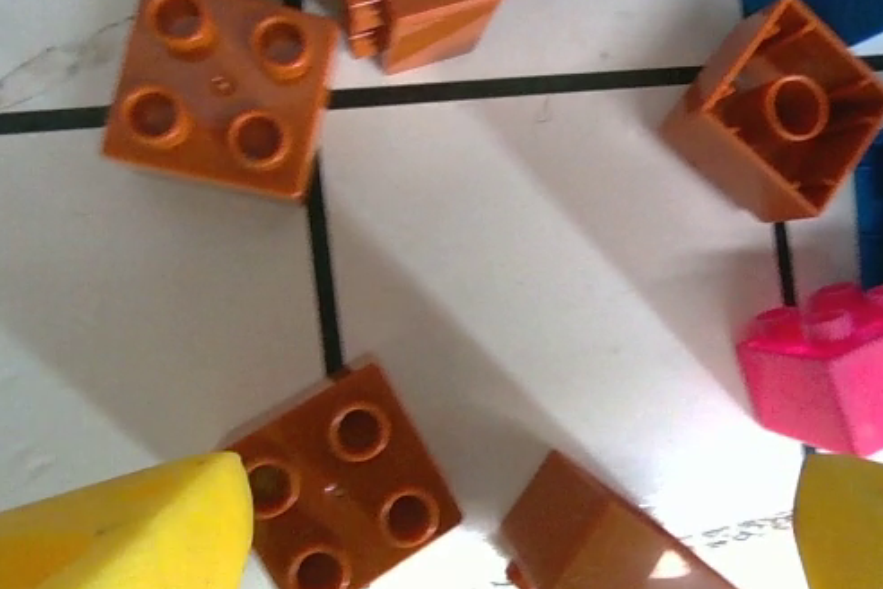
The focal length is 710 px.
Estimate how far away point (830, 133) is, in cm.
14.4
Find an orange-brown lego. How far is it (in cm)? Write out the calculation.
Pixel: (219, 97)
Endpoints: (124, 65), (320, 108)
Apparent size = √((320 − 124)² + (108 − 65)²) = 201 px
Physical size ≈ 3.1 cm
Depth = focal length × physical size / apparent size = 710 × 3.1 / 201 = 11.0 cm
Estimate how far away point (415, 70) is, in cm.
14.3
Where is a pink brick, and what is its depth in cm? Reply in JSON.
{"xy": [855, 372], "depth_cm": 12.6}
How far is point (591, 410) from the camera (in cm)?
14.7
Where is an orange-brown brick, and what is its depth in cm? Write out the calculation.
Pixel: (347, 485)
Endpoints: (287, 412), (386, 570)
Apparent size = √((386 − 287)² + (570 − 412)²) = 186 px
Physical size ≈ 3.0 cm
Depth = focal length × physical size / apparent size = 710 × 3.0 / 186 = 11.5 cm
